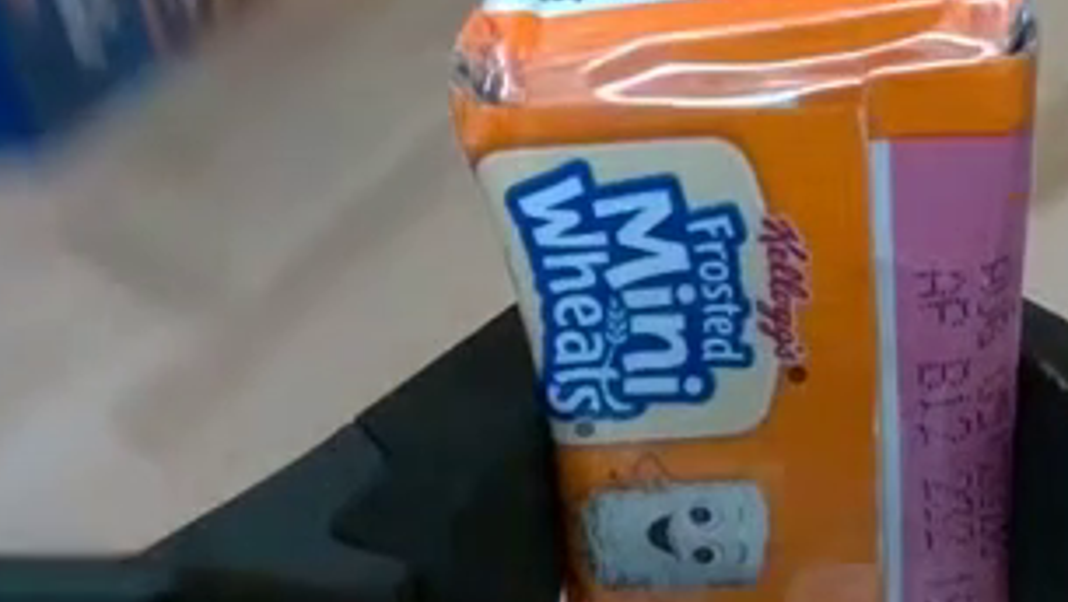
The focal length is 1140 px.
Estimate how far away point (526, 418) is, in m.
0.08
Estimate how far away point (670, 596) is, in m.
0.09
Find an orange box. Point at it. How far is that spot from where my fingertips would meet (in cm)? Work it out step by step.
Where the fingertips would meet: at (785, 338), depth ≈ 11.0 cm
Orange box: at (744, 201), depth ≈ 7.6 cm
Ahead = object depth − fingertip depth = 7.6 − 11.0 = -3.4 cm
Right of the fingertips ≈ -0.6 cm
Down from the fingertips ≈ -1.5 cm
Distance = √(ahead² + right² + down²) = √((-3.4)² + (-0.6)² + (-1.5)²) = 3.8 cm
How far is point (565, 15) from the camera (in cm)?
7.8
